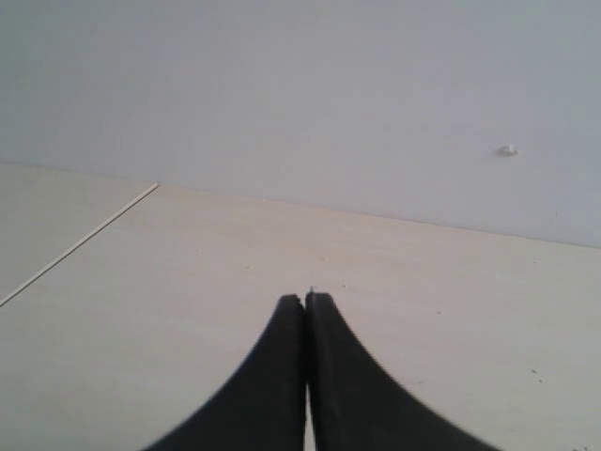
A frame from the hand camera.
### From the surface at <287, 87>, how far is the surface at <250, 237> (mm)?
Approximately 219 mm.

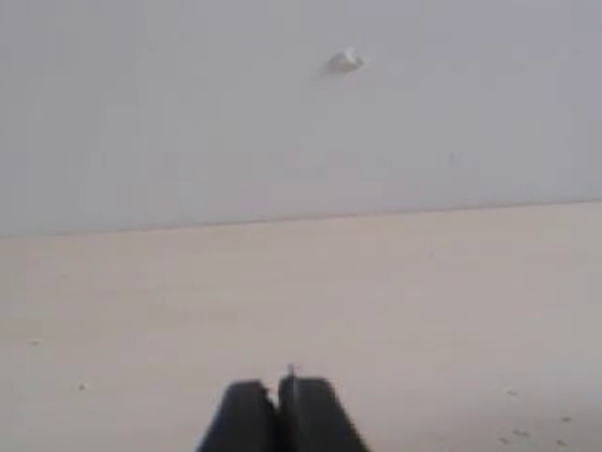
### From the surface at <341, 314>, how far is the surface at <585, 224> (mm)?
Approximately 236 mm.

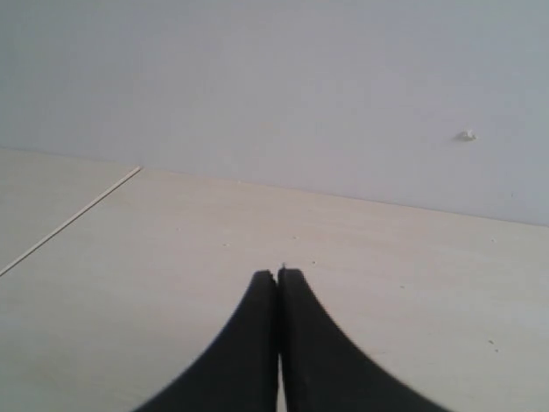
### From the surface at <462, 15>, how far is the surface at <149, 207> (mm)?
Approximately 507 mm.

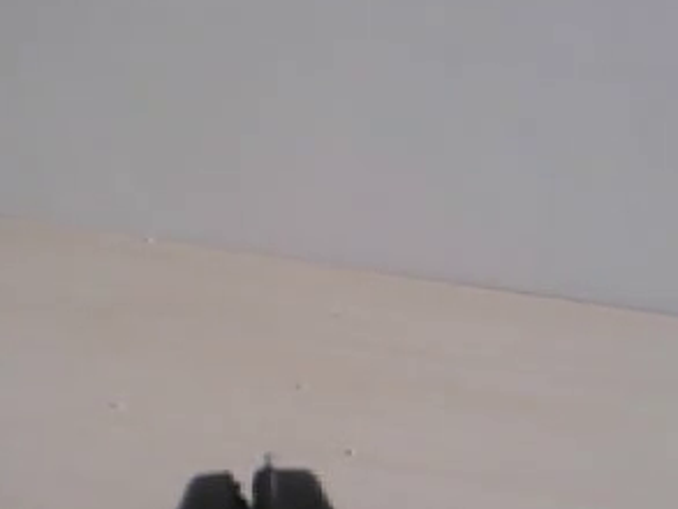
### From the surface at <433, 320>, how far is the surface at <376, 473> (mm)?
Approximately 168 mm.

